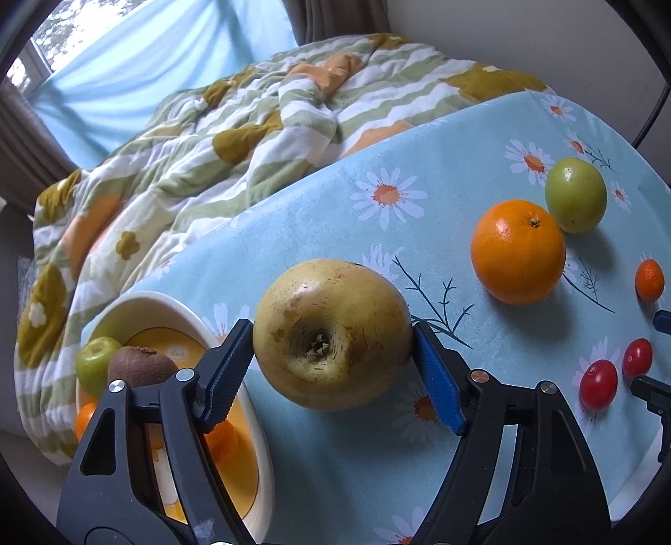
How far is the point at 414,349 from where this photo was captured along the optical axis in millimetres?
105

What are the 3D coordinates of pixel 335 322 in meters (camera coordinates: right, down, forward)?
(0.001, 0.022, 0.086)

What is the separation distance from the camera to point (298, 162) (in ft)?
1.296

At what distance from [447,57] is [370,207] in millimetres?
747

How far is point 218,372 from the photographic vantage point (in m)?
0.076

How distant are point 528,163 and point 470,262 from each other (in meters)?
0.125

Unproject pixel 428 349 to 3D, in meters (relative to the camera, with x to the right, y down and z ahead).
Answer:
(0.037, 0.036, 0.092)

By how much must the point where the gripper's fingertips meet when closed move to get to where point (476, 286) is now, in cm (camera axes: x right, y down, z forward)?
(8.6, -1.6, 0.8)

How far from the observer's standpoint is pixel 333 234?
0.570 feet

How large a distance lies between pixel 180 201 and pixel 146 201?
3.53 inches

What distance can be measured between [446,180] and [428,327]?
121mm

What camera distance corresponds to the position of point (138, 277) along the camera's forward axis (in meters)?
0.447

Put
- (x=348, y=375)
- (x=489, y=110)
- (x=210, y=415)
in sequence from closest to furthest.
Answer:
(x=210, y=415)
(x=348, y=375)
(x=489, y=110)

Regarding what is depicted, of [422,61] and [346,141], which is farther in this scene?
[422,61]

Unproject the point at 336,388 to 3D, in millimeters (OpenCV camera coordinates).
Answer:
(1, 47, 84)

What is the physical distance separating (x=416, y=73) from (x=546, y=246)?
69.1 cm

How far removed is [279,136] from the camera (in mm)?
402

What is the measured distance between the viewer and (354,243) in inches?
6.59

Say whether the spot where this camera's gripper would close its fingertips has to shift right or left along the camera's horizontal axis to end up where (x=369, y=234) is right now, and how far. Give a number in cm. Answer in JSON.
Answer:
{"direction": "right", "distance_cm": 2.4}

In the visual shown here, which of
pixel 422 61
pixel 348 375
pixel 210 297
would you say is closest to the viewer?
pixel 348 375

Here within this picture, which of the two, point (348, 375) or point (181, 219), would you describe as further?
point (181, 219)

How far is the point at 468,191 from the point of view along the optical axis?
16.9 cm

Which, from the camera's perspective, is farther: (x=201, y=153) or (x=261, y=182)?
(x=201, y=153)

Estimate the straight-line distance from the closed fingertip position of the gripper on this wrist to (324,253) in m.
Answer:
0.053

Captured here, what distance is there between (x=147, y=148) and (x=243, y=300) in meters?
0.722

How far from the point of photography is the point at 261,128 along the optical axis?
1.639 feet

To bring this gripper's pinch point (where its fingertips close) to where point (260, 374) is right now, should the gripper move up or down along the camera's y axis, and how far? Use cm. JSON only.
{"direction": "down", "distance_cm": 3.6}
